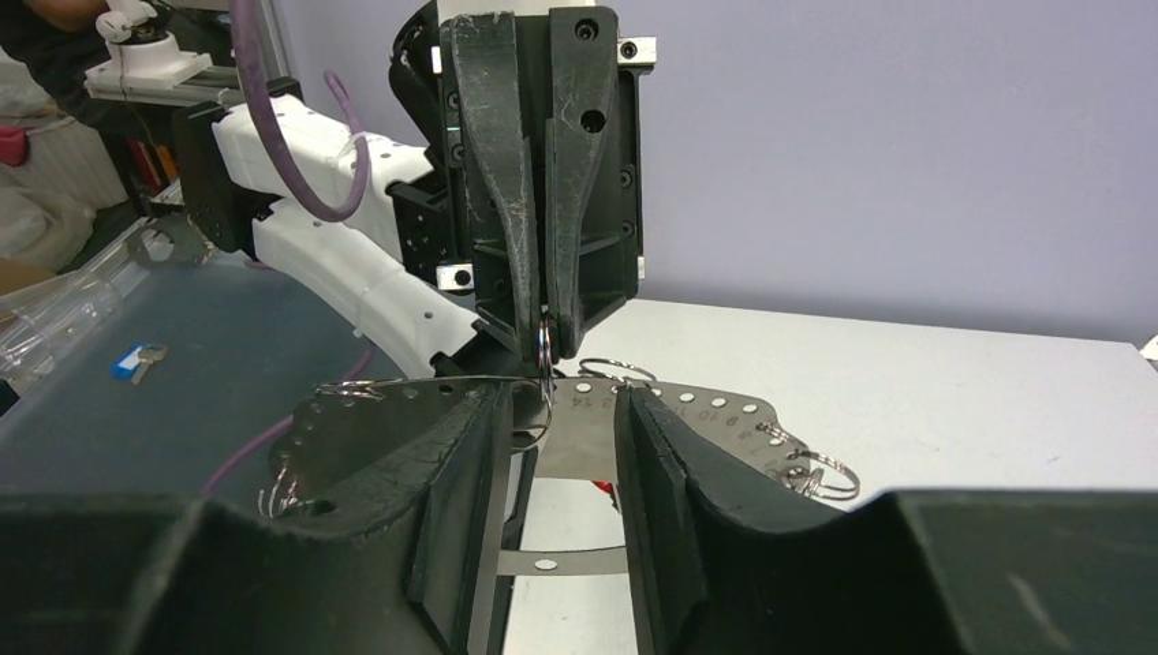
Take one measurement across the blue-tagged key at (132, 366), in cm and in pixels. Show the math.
True span ≈ 4.6 cm
Edges: (120, 379), (154, 346)
Span in the image = √((154 - 120)² + (379 - 346)²) = 47 px
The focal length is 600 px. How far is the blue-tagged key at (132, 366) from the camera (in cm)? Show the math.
Distance from the camera = focal length · true span / span in the image = 600 · 4.6 / 47 = 58.7 cm
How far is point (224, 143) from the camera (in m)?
0.409
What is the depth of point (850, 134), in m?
0.600
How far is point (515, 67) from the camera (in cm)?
18.9
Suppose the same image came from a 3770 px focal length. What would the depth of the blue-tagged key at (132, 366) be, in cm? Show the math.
Distance from the camera = focal length · true span / span in the image = 3770 · 4.6 / 47 = 369.0 cm
